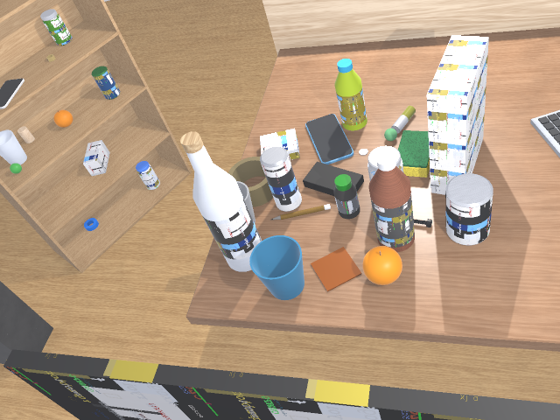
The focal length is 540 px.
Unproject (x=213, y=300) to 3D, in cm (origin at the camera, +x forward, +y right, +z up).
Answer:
(98.7, -12.1, -16.4)

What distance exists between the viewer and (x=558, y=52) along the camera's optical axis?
3.939 feet

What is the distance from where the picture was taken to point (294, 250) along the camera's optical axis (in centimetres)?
93.7

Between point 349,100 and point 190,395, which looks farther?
point 349,100

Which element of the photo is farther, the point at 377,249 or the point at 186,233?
the point at 186,233

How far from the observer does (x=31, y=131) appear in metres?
2.204

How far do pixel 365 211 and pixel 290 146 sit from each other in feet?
0.768

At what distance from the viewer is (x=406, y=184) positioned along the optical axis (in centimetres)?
85.8

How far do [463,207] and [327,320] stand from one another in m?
0.288

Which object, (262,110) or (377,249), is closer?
(377,249)

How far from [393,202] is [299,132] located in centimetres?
42.7

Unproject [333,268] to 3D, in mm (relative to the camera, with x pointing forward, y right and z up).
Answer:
(966, 96, -104)

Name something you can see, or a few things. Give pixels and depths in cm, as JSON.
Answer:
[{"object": "can", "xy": [468, 208], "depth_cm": 85.7}, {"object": "cup", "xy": [278, 263], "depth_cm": 97.3}, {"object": "box", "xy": [326, 176], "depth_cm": 109.2}]

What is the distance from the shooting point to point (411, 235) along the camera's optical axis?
3.096ft

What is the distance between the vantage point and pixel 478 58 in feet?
2.896

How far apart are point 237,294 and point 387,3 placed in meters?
0.798

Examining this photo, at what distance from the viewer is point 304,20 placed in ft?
4.551

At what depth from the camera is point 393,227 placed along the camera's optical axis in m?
0.908
